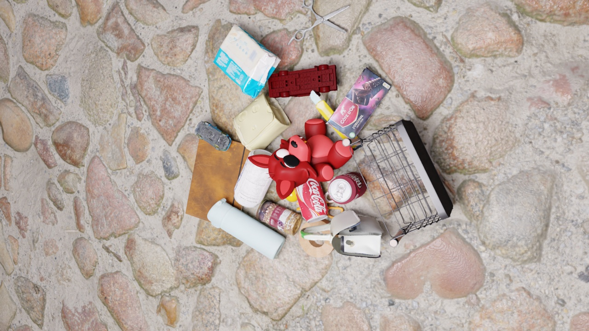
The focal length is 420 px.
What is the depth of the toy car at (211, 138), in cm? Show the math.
Edges: (197, 125), (229, 146)
True size parallel to the image plane: about 10.1 cm
Size in pixels = sqrt((229 - 197)^2 + (146 - 125)^2) = 38 px
Depth = focal length * true size / size in pixels = 420 * 10.1 / 38 = 111.6 cm
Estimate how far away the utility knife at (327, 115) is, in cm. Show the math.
Edges: (311, 90), (345, 138)
True size parallel to the image plane: about 13.6 cm
Size in pixels = sqrt((345 - 311)^2 + (138 - 90)^2) = 59 px
Depth = focal length * true size / size in pixels = 420 * 13.6 / 59 = 96.8 cm
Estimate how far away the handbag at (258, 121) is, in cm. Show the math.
Edges: (240, 141), (280, 105)
True size parallel to the image plane: about 13.3 cm
Size in pixels = sqrt((280 - 240)^2 + (141 - 105)^2) = 54 px
Depth = focal length * true size / size in pixels = 420 * 13.3 / 54 = 103.4 cm
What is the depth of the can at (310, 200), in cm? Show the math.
Edges: (308, 178), (320, 220)
True size parallel to the image plane: about 10.4 cm
Size in pixels = sqrt((320 - 308)^2 + (220 - 178)^2) = 44 px
Depth = focal length * true size / size in pixels = 420 * 10.4 / 44 = 99.3 cm
